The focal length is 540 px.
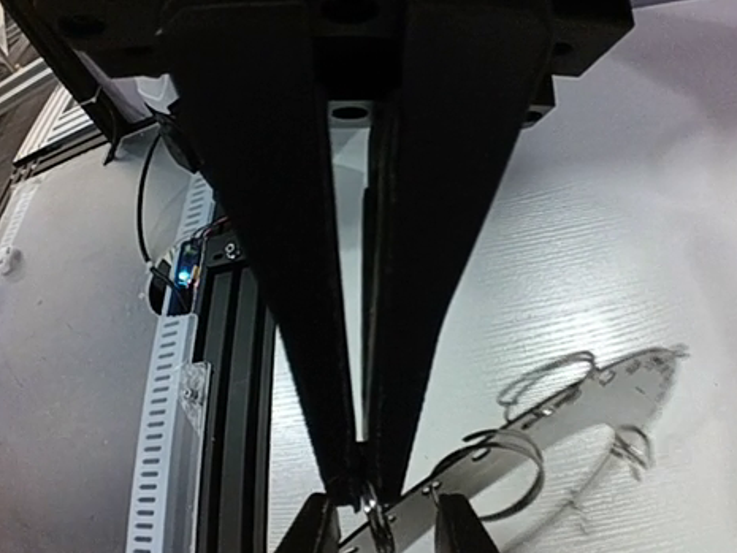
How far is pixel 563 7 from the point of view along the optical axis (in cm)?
7.9

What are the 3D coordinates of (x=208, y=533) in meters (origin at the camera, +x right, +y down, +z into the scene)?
(-0.118, 0.190, 0.360)

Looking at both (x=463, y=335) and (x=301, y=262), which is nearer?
(x=301, y=262)

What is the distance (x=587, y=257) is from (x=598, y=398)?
0.112 metres

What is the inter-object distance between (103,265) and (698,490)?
0.599 meters

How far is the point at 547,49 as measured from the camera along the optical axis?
61mm

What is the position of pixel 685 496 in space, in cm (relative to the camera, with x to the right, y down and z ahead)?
(18.8, 13.6, 27.0)

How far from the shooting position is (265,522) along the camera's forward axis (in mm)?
354

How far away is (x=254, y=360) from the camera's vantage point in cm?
43.3

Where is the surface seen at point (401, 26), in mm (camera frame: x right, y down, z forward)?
(4, -32, 64)

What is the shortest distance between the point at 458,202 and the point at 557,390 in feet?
0.994

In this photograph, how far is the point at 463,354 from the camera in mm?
376

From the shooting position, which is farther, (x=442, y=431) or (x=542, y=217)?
(x=542, y=217)

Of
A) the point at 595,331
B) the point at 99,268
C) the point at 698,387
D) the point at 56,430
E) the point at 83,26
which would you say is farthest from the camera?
the point at 99,268

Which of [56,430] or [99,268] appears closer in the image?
[56,430]

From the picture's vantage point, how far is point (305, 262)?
7.0 centimetres

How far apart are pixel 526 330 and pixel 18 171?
89.0cm

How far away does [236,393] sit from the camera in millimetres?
420

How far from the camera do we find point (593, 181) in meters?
0.418

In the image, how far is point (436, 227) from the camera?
0.229 feet

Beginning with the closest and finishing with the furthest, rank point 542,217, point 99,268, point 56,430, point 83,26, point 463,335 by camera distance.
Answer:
point 83,26 → point 463,335 → point 542,217 → point 56,430 → point 99,268

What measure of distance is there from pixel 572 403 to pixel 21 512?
0.497 meters

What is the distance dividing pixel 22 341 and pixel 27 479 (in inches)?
7.15
